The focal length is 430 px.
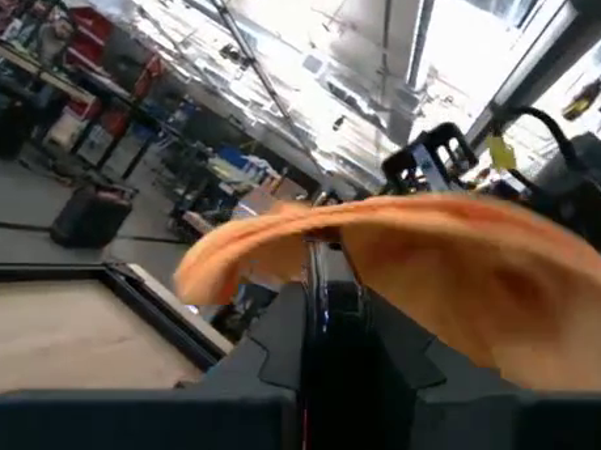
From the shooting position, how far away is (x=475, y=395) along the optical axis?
0.06m

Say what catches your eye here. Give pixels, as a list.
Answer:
- cloth [477,279]

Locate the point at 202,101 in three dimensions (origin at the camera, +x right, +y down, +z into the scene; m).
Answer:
(-1.134, -1.423, 4.849)

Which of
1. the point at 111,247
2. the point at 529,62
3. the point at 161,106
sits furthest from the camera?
the point at 161,106

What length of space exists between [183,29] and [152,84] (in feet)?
2.33

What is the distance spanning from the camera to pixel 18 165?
3.63m

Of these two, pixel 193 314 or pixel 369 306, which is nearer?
pixel 369 306

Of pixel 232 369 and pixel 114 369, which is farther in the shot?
pixel 114 369

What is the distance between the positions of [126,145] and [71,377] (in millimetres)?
4734

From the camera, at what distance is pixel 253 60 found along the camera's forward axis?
485.3 centimetres

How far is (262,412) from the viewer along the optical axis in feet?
0.11

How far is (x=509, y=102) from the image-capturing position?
8.521ft

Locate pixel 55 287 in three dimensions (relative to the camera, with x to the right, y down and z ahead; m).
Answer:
(-0.361, 0.092, 0.607)

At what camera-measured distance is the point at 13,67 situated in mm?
3363

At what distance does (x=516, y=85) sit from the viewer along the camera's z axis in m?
2.42

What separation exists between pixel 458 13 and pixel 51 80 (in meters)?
3.29

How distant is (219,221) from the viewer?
254.1 centimetres

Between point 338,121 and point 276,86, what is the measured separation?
0.82m
